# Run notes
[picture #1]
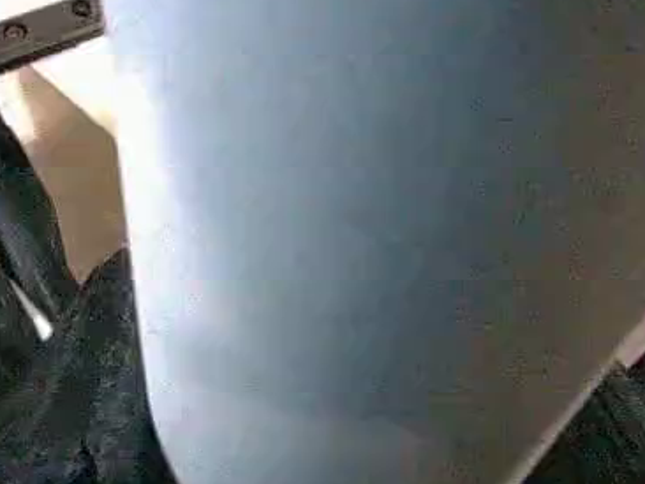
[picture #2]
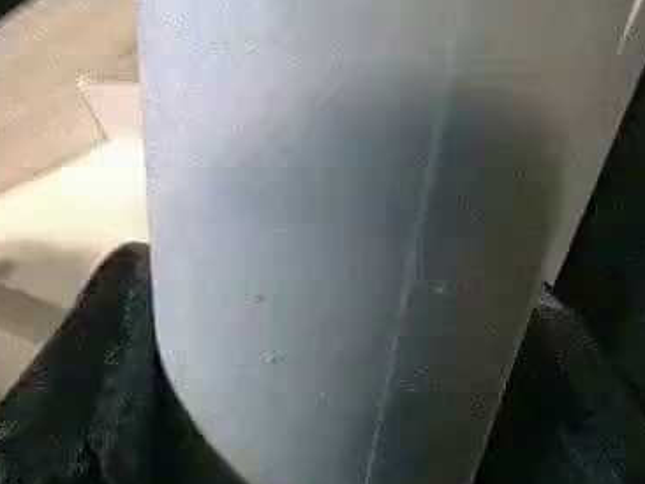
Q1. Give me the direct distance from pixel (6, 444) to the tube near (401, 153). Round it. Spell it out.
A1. four centimetres

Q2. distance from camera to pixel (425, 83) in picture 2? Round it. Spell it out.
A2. five centimetres

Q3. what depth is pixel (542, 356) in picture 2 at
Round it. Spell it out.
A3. seven centimetres

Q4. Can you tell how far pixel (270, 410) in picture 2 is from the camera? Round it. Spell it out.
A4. six centimetres

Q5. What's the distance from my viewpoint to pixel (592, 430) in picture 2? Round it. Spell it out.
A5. six centimetres

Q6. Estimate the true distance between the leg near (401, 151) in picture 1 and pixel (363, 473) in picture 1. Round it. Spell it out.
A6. four centimetres

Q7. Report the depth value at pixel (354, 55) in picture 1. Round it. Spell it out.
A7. four centimetres

